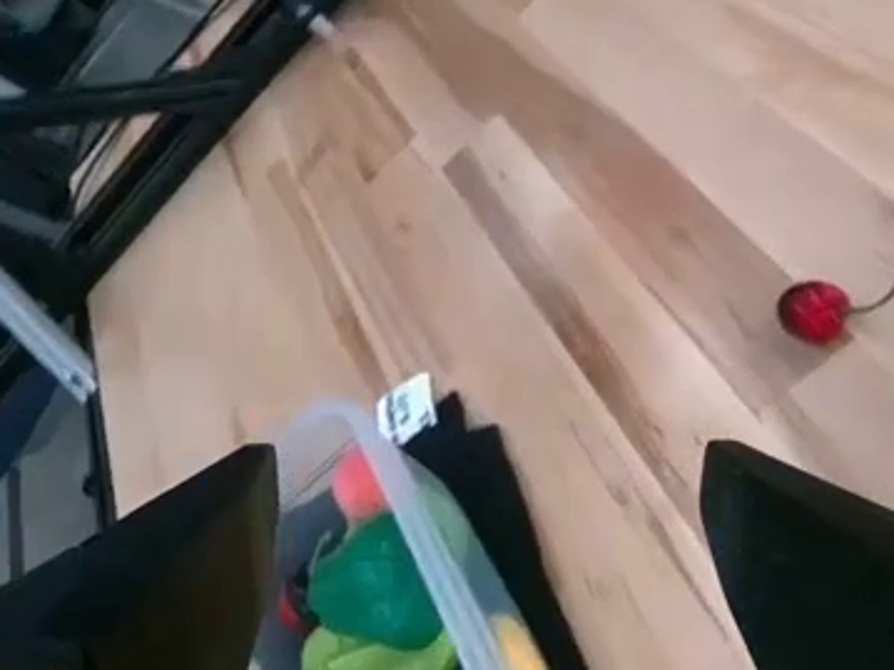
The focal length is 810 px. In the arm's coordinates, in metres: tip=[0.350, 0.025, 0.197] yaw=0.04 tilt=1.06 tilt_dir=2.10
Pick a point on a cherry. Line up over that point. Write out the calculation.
Cherry: pixel (815, 310)
Spot straight below the gripper: (889, 657)
Error right in the picture: about 0.010 m (as if seen from straight overhead; perspective puts the point's pixel left of the landing spot)
Error up in the picture: about 0.111 m
Picture right, in the arm's axes = (cos(yaw), sin(yaw)) = (cos(0.04), sin(0.04)) = (0.999, 0.040)
Picture up, in the arm's axes = (-sin(yaw), cos(yaw)) = (-0.040, 0.999)
Move = error right * picture right + error up * picture up = 0.010 * (0.999, 0.040) + 0.111 * (-0.040, 0.999) = (0.006, 0.111) m
Goal = tip + move = (0.350, 0.025) + (0.006, 0.111) = (0.356, 0.136) m
Distance to move = sqrt(0.006^2 + 0.111^2) = 0.111 m
Lined up already (within 0.02 m)? 0.111 >= 0.02, so no
